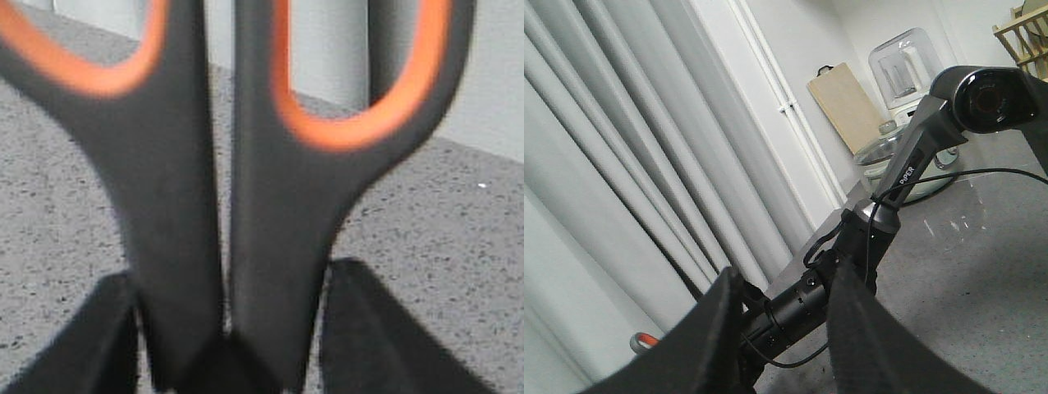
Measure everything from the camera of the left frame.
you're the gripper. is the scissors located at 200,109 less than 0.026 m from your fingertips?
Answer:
no
